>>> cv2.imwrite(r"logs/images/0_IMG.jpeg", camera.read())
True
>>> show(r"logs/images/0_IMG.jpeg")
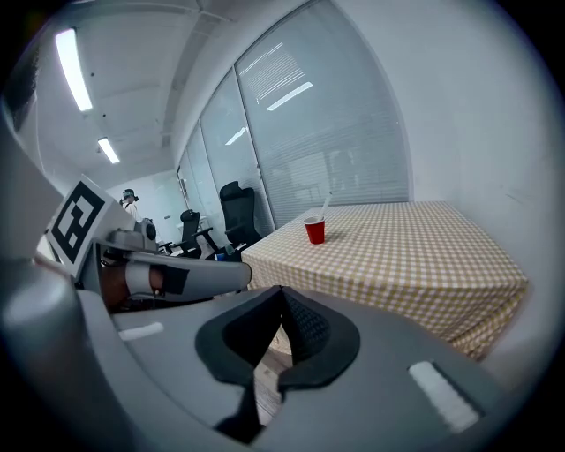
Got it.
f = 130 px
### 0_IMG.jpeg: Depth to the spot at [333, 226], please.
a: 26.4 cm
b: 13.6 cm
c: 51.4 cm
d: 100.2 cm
c

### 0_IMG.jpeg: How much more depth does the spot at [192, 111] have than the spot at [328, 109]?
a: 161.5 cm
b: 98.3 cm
b

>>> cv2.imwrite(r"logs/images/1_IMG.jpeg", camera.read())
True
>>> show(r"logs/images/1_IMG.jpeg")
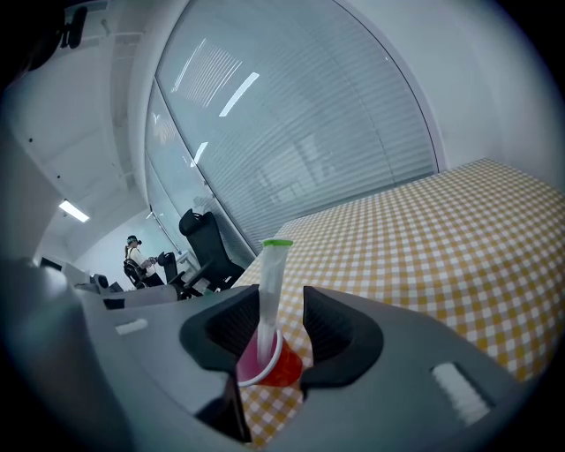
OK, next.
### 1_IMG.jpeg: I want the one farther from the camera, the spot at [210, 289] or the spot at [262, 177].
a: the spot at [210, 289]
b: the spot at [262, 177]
a

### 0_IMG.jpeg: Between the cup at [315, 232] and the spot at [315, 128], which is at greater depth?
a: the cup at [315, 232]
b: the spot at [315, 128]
b

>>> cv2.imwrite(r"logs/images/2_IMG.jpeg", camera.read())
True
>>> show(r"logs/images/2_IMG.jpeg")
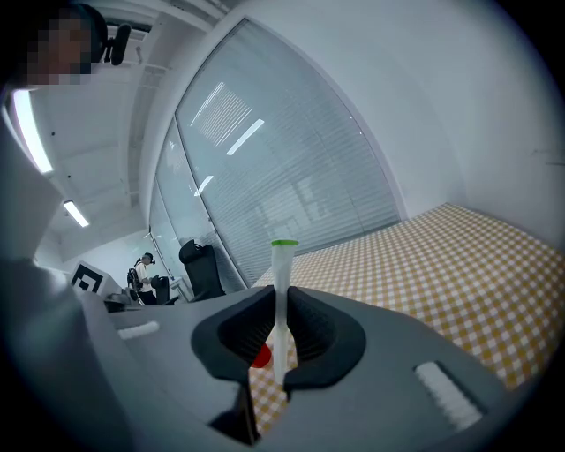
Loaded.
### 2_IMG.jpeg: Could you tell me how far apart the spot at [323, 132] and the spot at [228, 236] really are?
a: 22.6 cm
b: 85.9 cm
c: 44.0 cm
b

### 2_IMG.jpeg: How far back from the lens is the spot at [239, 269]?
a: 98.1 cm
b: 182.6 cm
a

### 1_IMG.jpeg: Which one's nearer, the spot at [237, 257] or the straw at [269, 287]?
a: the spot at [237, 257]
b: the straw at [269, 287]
b

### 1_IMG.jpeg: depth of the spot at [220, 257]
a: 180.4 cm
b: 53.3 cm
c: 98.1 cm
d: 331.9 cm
c

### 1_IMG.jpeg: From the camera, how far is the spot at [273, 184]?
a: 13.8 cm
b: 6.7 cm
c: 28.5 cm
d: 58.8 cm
d

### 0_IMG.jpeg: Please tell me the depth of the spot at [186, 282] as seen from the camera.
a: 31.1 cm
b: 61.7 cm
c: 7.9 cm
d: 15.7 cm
c

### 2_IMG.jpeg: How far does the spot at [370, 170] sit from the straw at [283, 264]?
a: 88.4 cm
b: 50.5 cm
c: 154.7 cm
b

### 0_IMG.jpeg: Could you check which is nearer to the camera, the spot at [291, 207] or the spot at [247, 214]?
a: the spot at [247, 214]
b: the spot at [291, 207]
b

